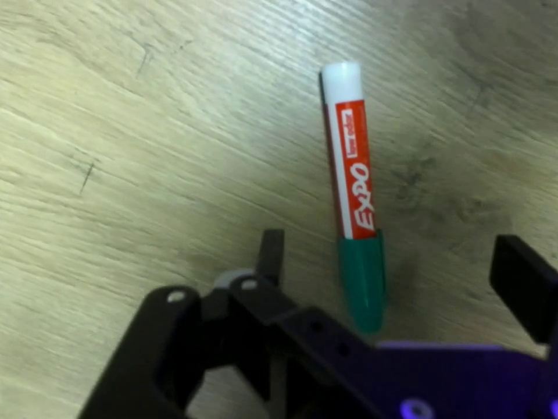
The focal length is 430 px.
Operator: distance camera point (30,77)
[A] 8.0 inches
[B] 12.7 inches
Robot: [A]
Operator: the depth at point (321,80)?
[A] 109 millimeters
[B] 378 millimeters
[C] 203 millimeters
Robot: [C]
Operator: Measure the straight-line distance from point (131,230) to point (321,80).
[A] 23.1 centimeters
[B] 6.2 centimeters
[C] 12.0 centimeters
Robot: [C]
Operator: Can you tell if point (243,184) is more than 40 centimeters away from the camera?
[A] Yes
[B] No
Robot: [B]
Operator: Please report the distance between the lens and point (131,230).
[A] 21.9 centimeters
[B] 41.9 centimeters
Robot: [A]
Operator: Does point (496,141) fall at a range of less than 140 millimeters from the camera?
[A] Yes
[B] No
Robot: [B]
